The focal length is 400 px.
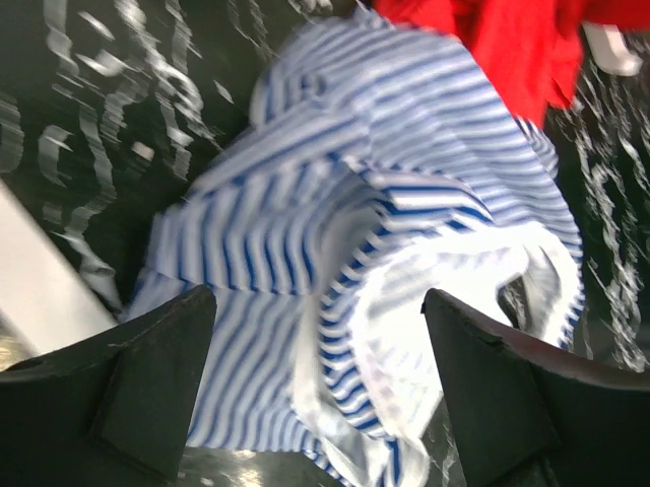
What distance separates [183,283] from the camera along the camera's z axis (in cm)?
15.4

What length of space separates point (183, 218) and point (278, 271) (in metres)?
0.045

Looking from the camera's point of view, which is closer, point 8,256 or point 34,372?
point 34,372

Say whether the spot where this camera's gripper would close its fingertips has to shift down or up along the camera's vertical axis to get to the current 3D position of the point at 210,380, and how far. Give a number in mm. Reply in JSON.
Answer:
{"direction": "down", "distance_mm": 38}

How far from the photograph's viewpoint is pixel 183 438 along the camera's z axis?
0.386 ft

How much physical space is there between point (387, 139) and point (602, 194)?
33.9 centimetres

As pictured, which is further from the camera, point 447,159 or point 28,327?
point 447,159

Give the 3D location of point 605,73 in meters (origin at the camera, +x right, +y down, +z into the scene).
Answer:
(0.319, -0.198, 0.446)

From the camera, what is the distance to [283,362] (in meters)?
0.186

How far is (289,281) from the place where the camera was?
175 millimetres

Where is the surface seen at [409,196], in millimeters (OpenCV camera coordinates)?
(33, -20, 157)

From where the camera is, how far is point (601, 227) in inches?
15.96

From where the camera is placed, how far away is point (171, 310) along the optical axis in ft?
0.371

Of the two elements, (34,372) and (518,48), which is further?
(518,48)

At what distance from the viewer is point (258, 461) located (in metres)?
0.216

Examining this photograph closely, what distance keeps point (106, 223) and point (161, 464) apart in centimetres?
13.4

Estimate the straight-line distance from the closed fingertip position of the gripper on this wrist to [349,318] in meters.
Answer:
0.048

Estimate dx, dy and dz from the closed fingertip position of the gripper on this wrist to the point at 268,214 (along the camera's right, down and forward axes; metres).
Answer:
(-0.022, -0.033, 0.012)

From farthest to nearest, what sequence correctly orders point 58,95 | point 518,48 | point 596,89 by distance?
1. point 596,89
2. point 518,48
3. point 58,95

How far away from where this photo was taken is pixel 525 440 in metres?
0.080

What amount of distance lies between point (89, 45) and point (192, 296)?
161mm

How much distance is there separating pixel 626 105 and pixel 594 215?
0.546 ft

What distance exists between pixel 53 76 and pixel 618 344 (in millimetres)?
508

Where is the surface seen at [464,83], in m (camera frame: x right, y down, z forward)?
(0.071, -0.084, 0.201)

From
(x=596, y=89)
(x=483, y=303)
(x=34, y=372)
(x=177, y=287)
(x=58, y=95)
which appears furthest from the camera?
(x=596, y=89)

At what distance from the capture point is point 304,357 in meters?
0.191

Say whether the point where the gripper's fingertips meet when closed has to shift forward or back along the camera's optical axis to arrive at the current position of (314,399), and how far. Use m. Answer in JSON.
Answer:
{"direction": "forward", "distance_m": 0.055}
